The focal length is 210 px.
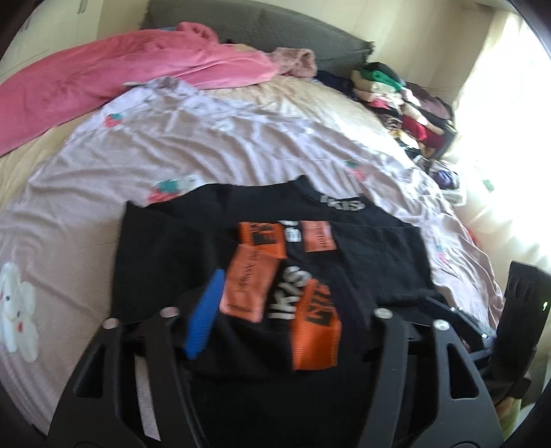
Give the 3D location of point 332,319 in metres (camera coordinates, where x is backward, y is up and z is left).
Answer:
(-0.183, -0.095, -0.055)

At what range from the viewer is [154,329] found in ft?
0.206

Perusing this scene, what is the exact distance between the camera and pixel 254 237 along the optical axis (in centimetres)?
23.4

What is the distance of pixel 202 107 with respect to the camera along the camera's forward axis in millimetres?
447

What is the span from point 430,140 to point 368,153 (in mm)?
1468

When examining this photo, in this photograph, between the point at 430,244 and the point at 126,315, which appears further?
the point at 430,244

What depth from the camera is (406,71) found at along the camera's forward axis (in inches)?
64.46

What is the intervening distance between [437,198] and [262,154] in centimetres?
61.1

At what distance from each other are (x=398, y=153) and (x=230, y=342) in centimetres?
95.9

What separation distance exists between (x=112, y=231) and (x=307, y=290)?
8.75 inches

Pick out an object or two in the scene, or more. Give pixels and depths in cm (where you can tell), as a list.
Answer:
- grey headboard (275, 31)
- pink duvet (114, 72)
- black sweater (375, 255): 28.8 cm
- lilac sheet (224, 145): 34.7 cm

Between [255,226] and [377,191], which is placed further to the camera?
[377,191]

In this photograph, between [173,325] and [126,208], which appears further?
[126,208]

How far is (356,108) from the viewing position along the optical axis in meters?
1.162

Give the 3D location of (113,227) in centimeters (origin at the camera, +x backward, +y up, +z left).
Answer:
(-19.5, -0.8, 18.7)

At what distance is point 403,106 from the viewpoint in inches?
52.11

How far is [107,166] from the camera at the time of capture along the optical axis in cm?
24.4

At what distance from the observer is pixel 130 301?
145mm
